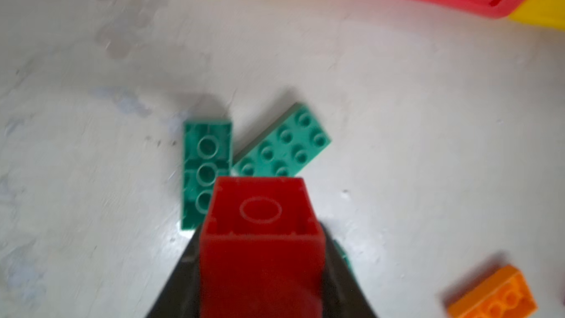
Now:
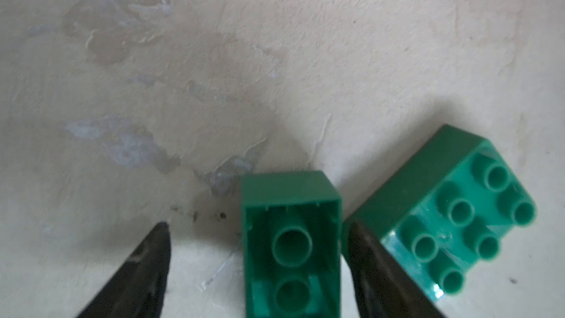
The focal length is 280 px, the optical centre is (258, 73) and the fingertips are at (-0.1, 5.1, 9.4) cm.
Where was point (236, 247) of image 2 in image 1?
[181, 162]
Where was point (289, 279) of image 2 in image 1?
[205, 164]
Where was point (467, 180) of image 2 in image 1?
[292, 122]
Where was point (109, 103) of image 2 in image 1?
[116, 78]
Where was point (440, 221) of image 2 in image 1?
[278, 142]
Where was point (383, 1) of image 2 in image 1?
[263, 30]
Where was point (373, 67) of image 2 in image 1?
[259, 64]
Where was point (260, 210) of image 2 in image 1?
[190, 129]
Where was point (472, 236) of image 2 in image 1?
[295, 152]
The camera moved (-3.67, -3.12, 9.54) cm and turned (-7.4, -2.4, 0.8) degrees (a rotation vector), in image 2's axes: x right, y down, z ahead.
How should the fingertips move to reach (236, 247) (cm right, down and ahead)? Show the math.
In image 1: (181, 162)
Lens distortion: small
Corrected for the turn = (181, 162) rotated by (7.4, 2.4, -0.8) degrees = (197, 124)
Parallax in y = 124 - 247 = -123 px
Pixels from centre = 124 - 73 = 51 px
Depth = (focal length · move down - pixels from centre · move ahead) / parallax = (280 · (-3.12) - 51 · 9.54) / (-123) = (-873.6 - 486.54) / (-123) = -1360.14 / (-123) = 11.1 cm
Right of the camera ≈ -0.9 cm
Down from the camera ≈ 6.5 cm
From the fingertips = (right, down, depth) - fingertips = (-0.9, 6.5, 11.1) - (-0.1, 5.1, 9.4) = (-0.8, 1.4, 1.7) cm
Is that point where the fingertips would close? no
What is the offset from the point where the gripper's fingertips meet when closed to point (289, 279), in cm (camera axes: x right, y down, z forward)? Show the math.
In image 1: (205, 164)
Lens distortion: small
Corrected for the turn = (205, 164) rotated by (7.4, 2.4, -0.8) degrees = (220, 126)
Parallax in y = 126 - 279 = -153 px
Pixels from centre = 126 - 73 = 53 px
Depth = (focal length · move down - pixels from centre · move ahead) / parallax = (280 · (-3.12) - 53 · 9.54) / (-153) = (-873.6 - 505.62) / (-153) = -1379.22 / (-153) = 9.0 cm
Right of the camera ≈ 1.0 cm
Down from the camera ≈ 6.2 cm
From the fingertips = (right, down, depth) - fingertips = (1.0, 6.2, 9.0) - (-0.1, 5.1, 9.4) = (1.1, 1.1, -0.4) cm
Is that point where the fingertips would close? yes
